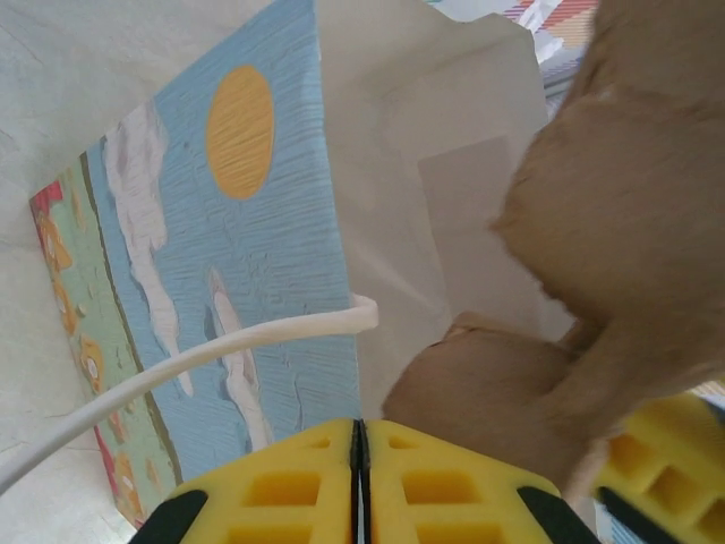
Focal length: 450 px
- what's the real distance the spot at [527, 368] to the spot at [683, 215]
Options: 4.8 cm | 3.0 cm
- 4.8 cm
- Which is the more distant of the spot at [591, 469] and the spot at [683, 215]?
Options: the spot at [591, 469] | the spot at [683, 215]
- the spot at [591, 469]
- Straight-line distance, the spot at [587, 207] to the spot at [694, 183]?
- 1.6 cm.
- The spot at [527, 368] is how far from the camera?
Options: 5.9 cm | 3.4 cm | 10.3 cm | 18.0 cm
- 10.3 cm
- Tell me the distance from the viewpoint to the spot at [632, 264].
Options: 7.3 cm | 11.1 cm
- 7.3 cm
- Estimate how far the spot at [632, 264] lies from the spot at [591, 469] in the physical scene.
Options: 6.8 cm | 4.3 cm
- 4.3 cm
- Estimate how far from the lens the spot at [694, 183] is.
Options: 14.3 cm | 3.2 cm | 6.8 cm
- 6.8 cm
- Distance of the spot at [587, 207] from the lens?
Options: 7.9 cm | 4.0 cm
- 7.9 cm
